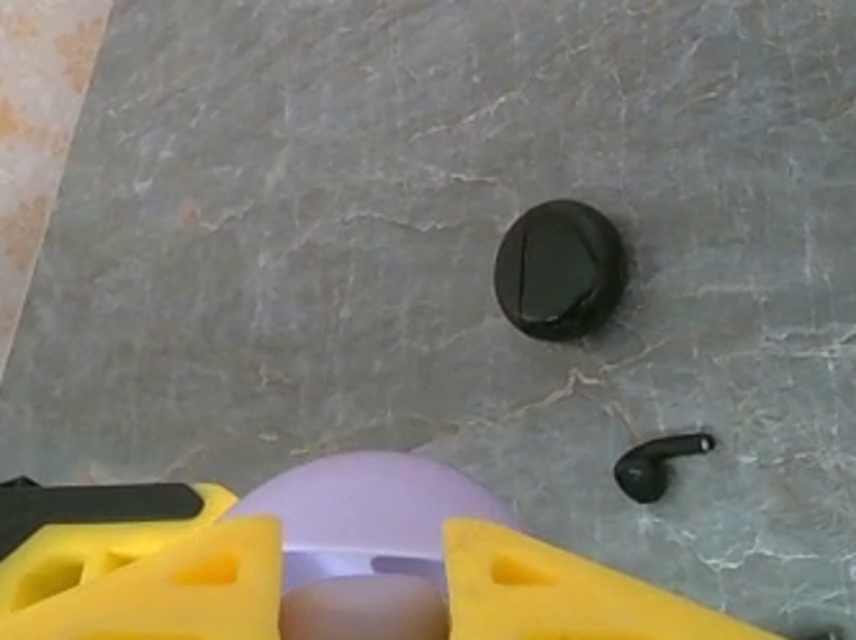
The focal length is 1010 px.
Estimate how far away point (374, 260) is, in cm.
43.5
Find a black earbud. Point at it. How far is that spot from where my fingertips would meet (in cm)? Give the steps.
Where the fingertips would meet: pixel (374, 567), depth: about 9.3 cm
Black earbud: pixel (643, 469), depth: about 30.9 cm
Ahead = object depth - fingertip depth = 30.9 - 9.3 = 21.6 cm
Right of the fingertips: about 8.4 cm
Down from the fingertips: about 5.1 cm
Total distance = sqrt(ahead^2 + right^2 + down^2) = sqrt(21.6^2 + 8.4^2 + 5.1^2) = 23.7 cm
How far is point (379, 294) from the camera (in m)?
0.428
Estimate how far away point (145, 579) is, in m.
0.077
